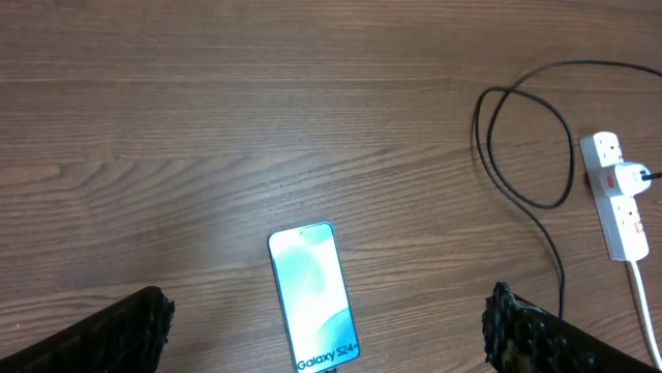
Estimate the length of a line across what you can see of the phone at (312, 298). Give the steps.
True size ≈ 7.5 cm
Opposite edges: (281, 305), (346, 291)
Size in the image = sqrt((346 - 281)^2 + (305 - 291)^2) = 66 px
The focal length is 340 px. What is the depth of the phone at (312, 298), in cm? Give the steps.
Depth = focal length * true size / size in the image = 340 * 7.5 / 66 = 38.6 cm
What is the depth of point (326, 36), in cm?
44.7
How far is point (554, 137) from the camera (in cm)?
54.4
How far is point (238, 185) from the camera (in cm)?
37.9
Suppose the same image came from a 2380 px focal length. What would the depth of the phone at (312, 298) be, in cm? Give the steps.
Depth = focal length * true size / size in the image = 2380 * 7.5 / 66 = 270.5 cm
